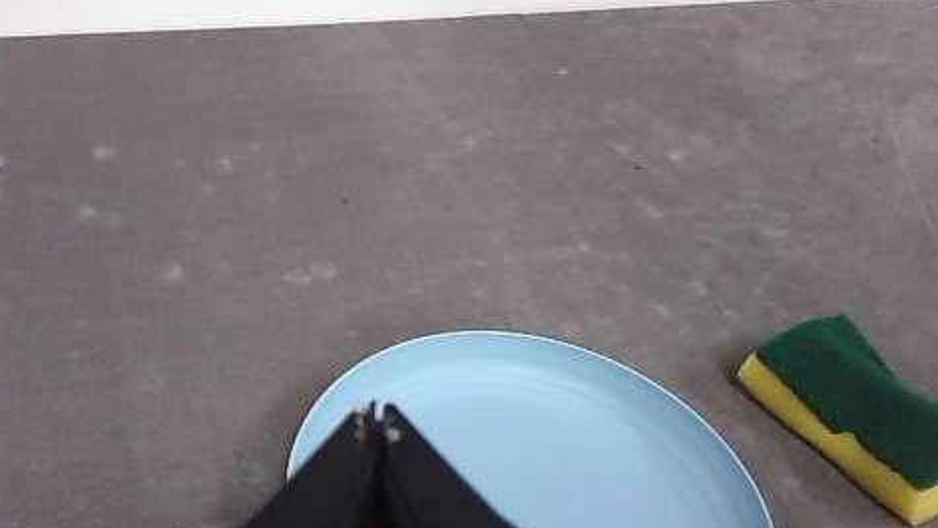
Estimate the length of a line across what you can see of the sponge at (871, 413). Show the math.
Real size: about 5.2 cm
Edges: (832, 463), (899, 379)
Apparent size = sqrt((899 - 832)^2 + (463 - 379)^2) = 107 px
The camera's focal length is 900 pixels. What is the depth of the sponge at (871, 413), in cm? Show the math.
Distance from the camera = focal length * real size / apparent size = 900 * 5.2 / 107 = 43.7 cm
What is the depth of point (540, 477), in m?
0.414
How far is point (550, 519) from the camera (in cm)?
39.6
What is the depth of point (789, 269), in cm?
58.0
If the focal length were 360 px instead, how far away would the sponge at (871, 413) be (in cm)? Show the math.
Distance from the camera = focal length * real size / apparent size = 360 * 5.2 / 107 = 17.5 cm
